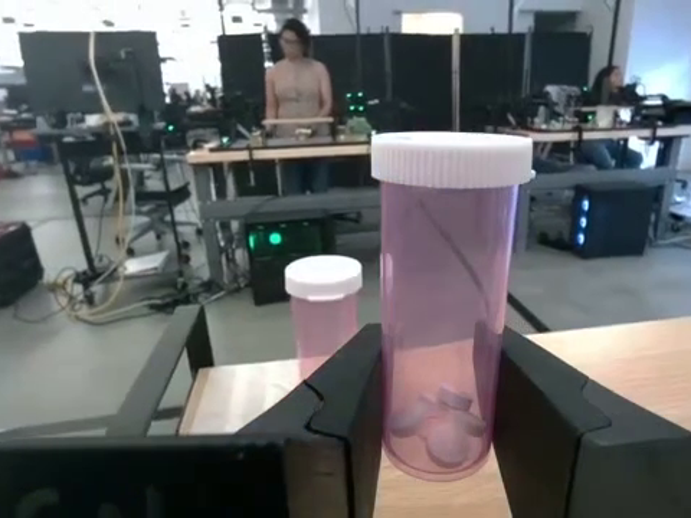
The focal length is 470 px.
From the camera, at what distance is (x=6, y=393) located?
6.763 ft

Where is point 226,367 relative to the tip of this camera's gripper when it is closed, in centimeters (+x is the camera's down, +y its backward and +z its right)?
(3.1, -11.5, -7.5)

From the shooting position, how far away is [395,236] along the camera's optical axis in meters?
0.076

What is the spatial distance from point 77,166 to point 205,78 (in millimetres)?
1131

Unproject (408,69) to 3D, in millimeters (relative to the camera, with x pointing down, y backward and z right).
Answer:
(-1639, -4008, 550)

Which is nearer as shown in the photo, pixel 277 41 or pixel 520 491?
pixel 520 491

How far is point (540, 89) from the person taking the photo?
402.7 cm

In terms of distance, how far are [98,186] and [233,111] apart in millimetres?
1275

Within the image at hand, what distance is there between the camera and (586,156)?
3326 millimetres

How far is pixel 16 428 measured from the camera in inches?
72.28

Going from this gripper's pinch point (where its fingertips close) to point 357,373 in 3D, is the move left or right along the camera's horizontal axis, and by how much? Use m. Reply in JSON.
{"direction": "left", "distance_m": 0.018}

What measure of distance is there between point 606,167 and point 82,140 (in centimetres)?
352.8

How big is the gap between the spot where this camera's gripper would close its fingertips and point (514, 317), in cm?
242.3

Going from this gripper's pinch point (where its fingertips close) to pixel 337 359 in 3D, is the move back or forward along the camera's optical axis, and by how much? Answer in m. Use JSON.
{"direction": "back", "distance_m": 0.023}

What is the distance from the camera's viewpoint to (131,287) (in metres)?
3.068

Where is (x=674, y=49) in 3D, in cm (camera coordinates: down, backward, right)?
(-171.8, -356.8, 269.2)

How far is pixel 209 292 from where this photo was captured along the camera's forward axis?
2.928 m

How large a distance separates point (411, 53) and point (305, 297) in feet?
13.955

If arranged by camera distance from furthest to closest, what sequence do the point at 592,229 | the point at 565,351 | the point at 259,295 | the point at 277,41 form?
the point at 277,41 → the point at 592,229 → the point at 259,295 → the point at 565,351

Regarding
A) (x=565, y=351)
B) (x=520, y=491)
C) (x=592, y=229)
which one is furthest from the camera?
(x=592, y=229)

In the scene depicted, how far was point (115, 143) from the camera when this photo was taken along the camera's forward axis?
9.641 ft

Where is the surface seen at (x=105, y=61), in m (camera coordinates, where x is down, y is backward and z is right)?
(-1.134, -2.787, -1.364)

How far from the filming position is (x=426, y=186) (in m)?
0.069

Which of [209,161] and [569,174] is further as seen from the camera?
[569,174]

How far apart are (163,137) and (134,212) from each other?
707mm

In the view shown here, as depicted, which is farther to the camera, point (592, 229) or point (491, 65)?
point (491, 65)

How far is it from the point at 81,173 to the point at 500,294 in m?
3.584
